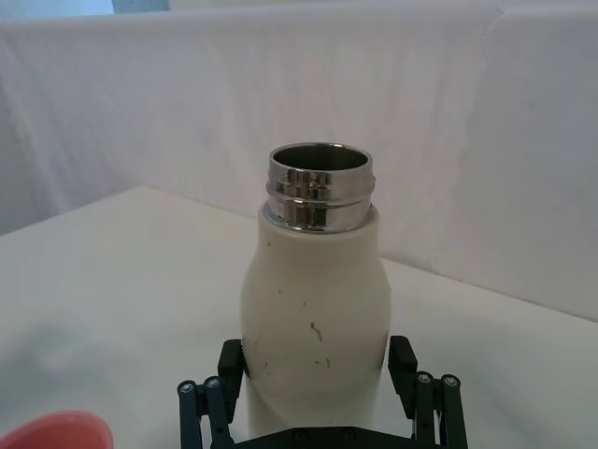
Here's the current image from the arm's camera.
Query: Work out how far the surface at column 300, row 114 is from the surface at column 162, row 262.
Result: 27 cm
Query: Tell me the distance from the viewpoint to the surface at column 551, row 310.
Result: 40 cm
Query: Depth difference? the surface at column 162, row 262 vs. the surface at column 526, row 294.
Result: 9 cm
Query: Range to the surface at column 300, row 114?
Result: 46 cm
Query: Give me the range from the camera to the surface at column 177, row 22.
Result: 51 cm
